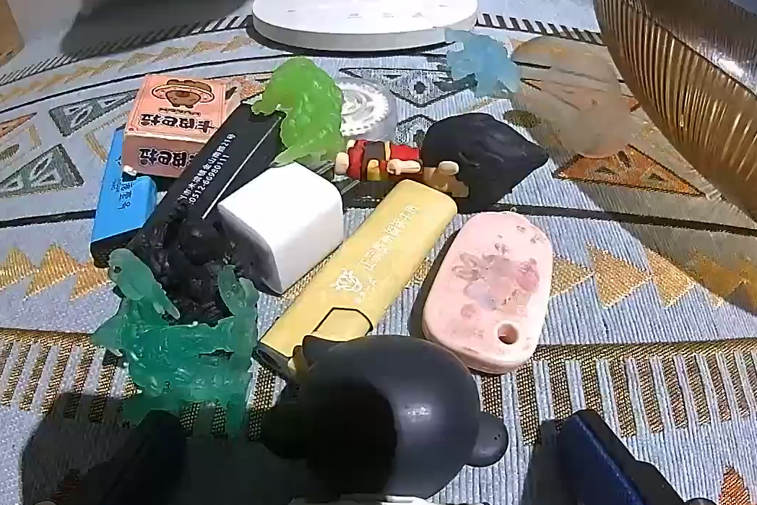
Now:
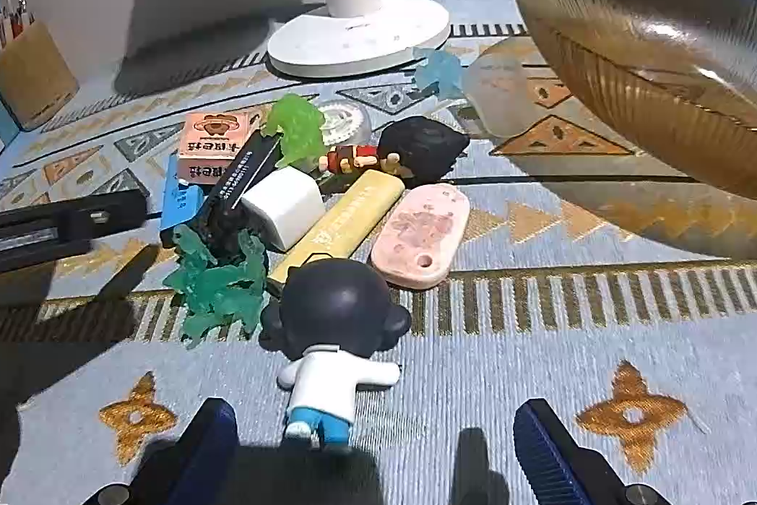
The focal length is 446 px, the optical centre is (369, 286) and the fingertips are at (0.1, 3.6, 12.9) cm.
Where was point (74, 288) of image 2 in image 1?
out of view
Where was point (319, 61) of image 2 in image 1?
[320, 29]
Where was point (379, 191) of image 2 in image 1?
[425, 215]
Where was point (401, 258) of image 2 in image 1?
[473, 327]
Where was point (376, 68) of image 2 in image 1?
[392, 46]
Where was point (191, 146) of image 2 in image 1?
[146, 119]
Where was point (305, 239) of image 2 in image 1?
[319, 279]
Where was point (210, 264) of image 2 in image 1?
[168, 319]
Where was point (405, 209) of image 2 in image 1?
[469, 248]
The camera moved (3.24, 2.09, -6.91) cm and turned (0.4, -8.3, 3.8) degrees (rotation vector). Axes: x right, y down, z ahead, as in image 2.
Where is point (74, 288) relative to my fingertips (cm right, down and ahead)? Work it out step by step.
Match in image 1: out of view, so can't triangulate
Depth ~ 22.5 cm
Right of the camera ~ -17.7 cm
Down from the camera ~ 0.1 cm
From the fingertips = (right, down, depth) - fingertips = (-17.7, 0.1, 22.5) - (0.1, 3.6, 12.9) = (-17.8, -3.5, 9.6) cm
If I closed now, would that point be between the fingertips? no
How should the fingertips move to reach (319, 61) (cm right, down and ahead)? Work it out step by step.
Match in image 1: (320, 29)
Lens distortion: large, but it has little effect on this depth
Without the rotation = (320, 29) rotated by (-0.4, 8.3, -3.8) degrees = (368, 37)
Parallax in x = 368 - 319 = 49 px
Pixels from centre = 368 - 369 = -1 px
Depth = (focal length * move right - pixels from centre * move ahead) / parallax = (446 * 3.24 - (-1) * (-6.91)) / 49 = (1445.04 - 6.91) / 49 = 1438.13 / 49 = 29.3 cm
Right of the camera ~ -3.6 cm
Down from the camera ~ -16.3 cm
From the fingertips = (right, down, depth) - fingertips = (-3.6, -16.3, 29.3) - (0.1, 3.6, 12.9) = (-3.7, -19.9, 16.4) cm
If I closed now, would that point be between the fingertips? no
